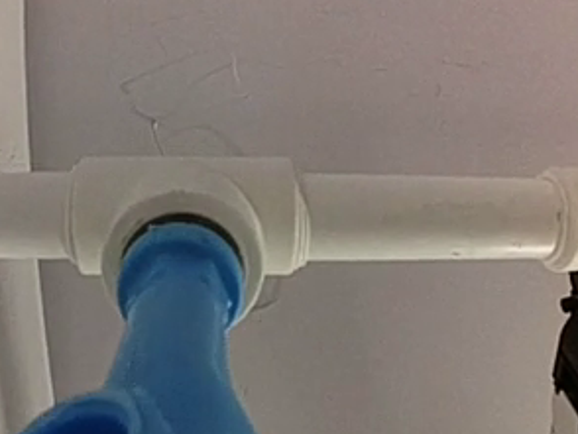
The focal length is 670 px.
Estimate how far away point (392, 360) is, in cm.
65.5
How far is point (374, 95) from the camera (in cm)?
60.8
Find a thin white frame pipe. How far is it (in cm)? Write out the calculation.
Pixel: (368, 218)
Opposite edges: (431, 177), (431, 260)
Size in the image = 260 - 177 = 83 px
Physical size ≈ 2.4 cm
Distance = focal length · physical size / size in the image = 670 · 2.4 / 83 = 19.4 cm
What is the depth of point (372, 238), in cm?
18.4
